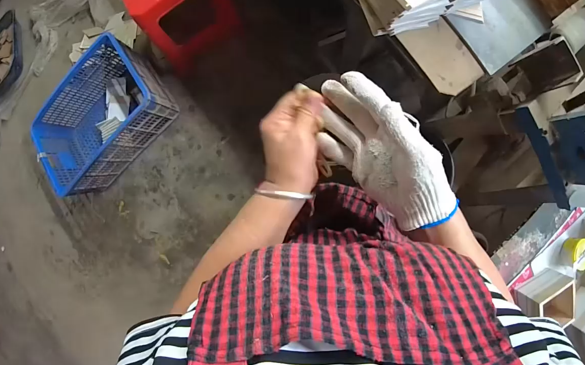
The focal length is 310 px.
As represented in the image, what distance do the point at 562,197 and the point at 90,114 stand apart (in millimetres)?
1844

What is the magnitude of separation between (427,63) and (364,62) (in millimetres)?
770

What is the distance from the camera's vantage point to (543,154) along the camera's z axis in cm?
49.1

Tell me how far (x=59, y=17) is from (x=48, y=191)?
3.594ft

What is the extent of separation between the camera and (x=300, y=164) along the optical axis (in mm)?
318

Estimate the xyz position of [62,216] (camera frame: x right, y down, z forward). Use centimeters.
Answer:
(-126.6, 18.5, 137.2)

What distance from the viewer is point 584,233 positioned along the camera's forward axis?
1.828ft

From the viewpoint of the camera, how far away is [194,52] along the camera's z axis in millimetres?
1187

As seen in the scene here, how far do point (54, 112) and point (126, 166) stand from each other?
1.534ft

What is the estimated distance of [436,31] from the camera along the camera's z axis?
50.8cm

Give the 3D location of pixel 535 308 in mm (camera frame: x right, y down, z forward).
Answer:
(542, 285, 499)

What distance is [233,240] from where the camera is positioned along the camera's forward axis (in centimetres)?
32.7

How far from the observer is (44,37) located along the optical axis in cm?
135.2

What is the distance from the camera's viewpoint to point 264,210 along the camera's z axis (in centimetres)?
32.9

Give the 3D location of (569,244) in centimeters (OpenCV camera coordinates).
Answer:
(71.7, 16.1, 56.0)

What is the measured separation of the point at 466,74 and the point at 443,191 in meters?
0.37

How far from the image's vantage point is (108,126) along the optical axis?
1240 mm
